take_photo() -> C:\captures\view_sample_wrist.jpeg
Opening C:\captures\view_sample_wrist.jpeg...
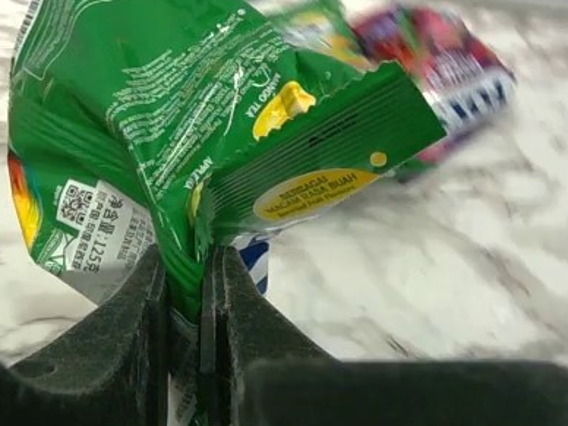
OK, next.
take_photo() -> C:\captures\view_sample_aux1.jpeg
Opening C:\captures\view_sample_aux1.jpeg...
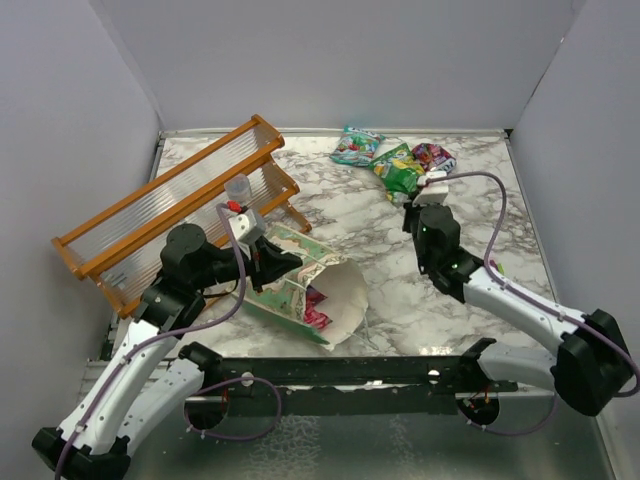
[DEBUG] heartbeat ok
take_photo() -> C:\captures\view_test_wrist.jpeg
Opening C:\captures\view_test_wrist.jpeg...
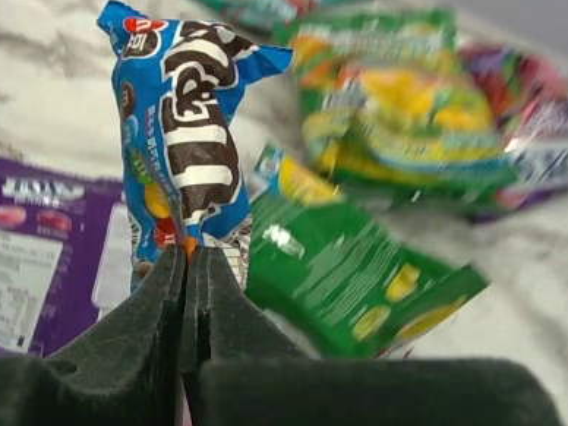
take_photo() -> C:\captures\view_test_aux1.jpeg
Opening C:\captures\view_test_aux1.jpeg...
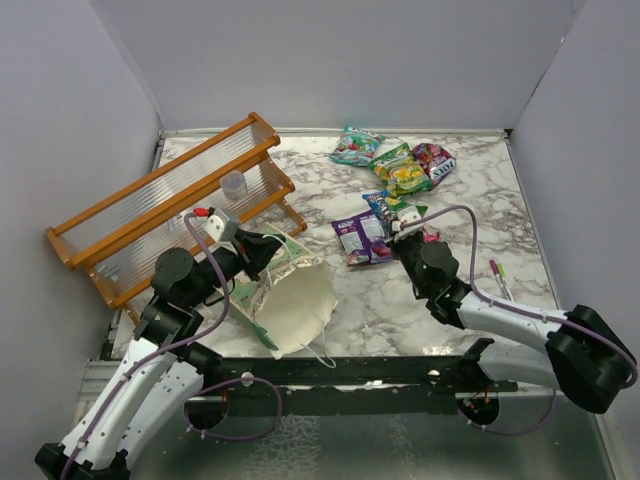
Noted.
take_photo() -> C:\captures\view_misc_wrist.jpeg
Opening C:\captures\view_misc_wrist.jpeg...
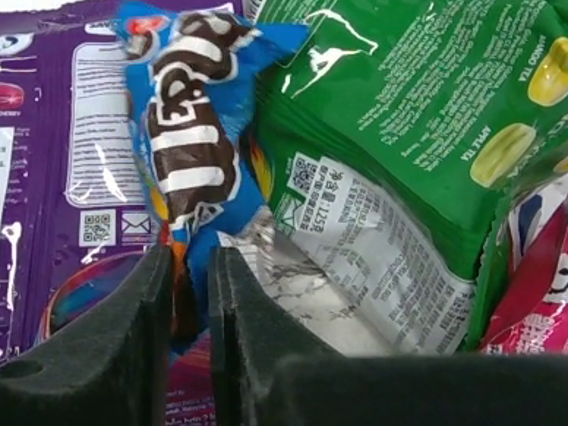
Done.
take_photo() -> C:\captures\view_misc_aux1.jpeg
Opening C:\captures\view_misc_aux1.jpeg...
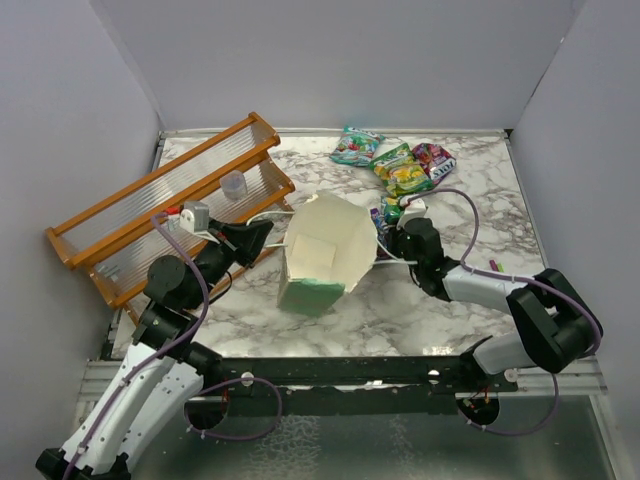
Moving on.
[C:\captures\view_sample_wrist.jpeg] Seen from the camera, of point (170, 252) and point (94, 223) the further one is point (94, 223).
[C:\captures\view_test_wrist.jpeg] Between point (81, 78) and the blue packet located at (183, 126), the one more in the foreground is the blue packet located at (183, 126).
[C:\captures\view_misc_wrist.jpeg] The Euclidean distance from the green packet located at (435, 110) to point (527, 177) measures 3.0 centimetres.
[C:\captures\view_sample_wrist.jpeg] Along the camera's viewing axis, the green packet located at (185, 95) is 13.5 centimetres out.
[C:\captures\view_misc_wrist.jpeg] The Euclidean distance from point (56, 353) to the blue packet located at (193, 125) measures 8.7 centimetres.
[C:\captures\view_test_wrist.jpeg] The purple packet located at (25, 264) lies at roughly 26.3 centimetres from the camera.
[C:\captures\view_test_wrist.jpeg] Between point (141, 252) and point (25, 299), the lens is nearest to point (141, 252).
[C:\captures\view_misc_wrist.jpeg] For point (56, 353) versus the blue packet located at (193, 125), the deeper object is the blue packet located at (193, 125).
